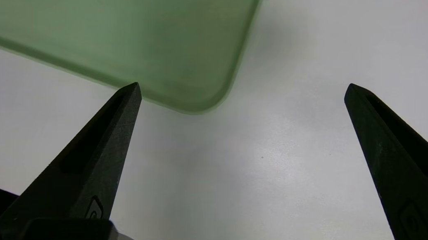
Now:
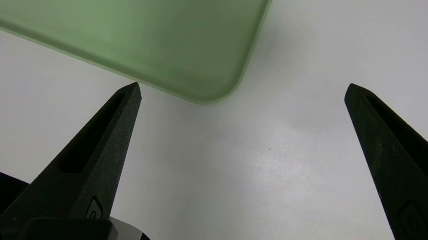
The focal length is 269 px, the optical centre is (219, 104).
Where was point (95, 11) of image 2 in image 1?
[77, 19]
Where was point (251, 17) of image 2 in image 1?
[240, 22]
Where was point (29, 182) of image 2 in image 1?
[20, 194]
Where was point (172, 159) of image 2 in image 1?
[163, 169]
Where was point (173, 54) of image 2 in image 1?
[160, 62]
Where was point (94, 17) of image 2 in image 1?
[76, 25]
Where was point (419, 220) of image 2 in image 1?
on the gripper
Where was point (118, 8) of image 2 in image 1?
[100, 15]
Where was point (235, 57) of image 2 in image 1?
[225, 64]
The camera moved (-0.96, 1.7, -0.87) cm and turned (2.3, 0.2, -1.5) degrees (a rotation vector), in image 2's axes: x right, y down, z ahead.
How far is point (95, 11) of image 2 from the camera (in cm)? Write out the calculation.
In image 1: (77, 19)
Lens distortion: small
With the camera's turn undone = (77, 19) rotated by (-2.3, -0.2, 1.5) degrees = (80, 27)
Disparity in y = 27 - 11 = 16 px
Pixels from centre = 27 - 104 = -77 px
Depth = (focal length * move down - pixels from centre * move ahead) / disparity = (269 * 1.7 - (-77) * (-0.87)) / 16 = (457.3 - 66.99) / 16 = 390.31 / 16 = 24.4 cm
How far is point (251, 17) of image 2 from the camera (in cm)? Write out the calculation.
In image 1: (240, 22)
Lens distortion: small
With the camera's turn undone = (240, 22) rotated by (-2.3, -0.2, 1.5) degrees = (241, 34)
Disparity in y = 34 - 17 = 17 px
Pixels from centre = 34 - 104 = -70 px
Depth = (focal length * move down - pixels from centre * move ahead) / disparity = (269 * 1.7 - (-70) * (-0.87)) / 17 = (457.3 - 60.9) / 17 = 396.4 / 17 = 23.3 cm
